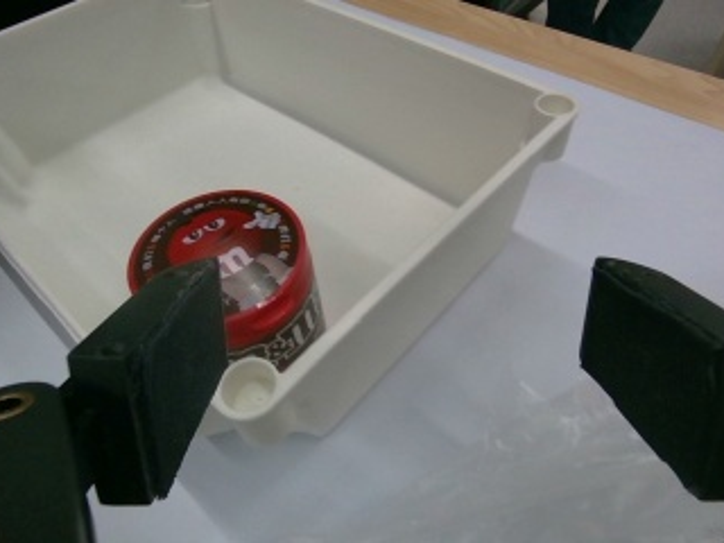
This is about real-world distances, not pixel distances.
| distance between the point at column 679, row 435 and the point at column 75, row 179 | 14 inches. |
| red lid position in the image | column 236, row 272 |
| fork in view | No. |
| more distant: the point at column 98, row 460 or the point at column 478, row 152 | The point at column 478, row 152. |
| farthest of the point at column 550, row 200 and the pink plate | No pink plate in this image. |
